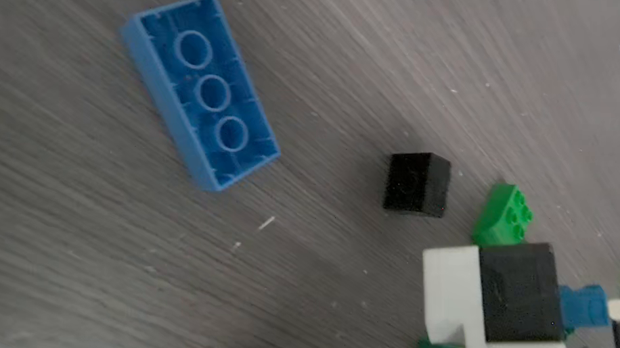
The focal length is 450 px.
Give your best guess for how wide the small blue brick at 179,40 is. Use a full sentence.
The width across the small blue brick at 179,40 works out to 0.036 m.
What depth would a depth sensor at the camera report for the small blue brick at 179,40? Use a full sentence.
Relative to the camera, the small blue brick at 179,40 sits at a depth of 0.163 m.
